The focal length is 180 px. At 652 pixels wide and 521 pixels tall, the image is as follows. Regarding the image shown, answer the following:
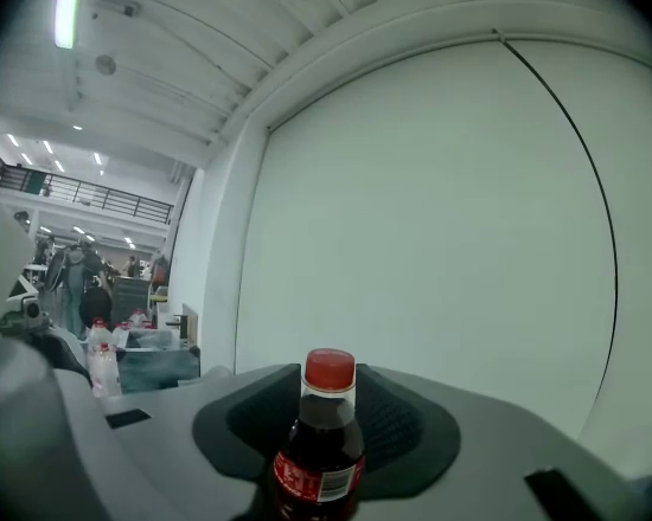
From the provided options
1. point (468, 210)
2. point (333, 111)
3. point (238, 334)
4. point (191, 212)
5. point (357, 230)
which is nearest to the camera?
point (468, 210)

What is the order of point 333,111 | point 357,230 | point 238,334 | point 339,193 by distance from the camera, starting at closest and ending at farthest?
point 357,230, point 339,193, point 333,111, point 238,334

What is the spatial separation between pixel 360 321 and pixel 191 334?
1.173 meters

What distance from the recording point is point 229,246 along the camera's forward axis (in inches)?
43.72

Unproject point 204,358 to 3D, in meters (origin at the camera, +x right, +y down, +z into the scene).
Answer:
(-0.785, 0.612, 0.918)

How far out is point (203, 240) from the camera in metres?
1.189

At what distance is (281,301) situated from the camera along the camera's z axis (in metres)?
0.831

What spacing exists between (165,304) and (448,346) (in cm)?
338.2

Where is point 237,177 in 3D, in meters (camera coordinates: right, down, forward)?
(-0.627, -0.607, 1.163)

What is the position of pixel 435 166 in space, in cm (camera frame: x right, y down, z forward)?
(35.7, -31.6, 50.6)

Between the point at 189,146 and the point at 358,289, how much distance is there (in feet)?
8.367

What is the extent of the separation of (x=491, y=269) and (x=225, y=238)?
4.339ft

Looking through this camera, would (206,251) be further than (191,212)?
No

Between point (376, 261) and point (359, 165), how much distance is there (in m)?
0.417

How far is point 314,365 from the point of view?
0.098 meters

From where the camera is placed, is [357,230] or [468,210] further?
[357,230]

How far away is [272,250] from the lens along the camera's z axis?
0.955 m

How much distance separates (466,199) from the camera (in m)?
0.435

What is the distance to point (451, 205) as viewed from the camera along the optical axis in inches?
18.17

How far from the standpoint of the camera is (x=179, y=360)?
2.610ft

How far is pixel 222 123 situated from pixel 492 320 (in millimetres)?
2532

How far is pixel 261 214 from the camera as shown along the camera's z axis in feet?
3.644

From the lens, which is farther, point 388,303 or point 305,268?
point 305,268
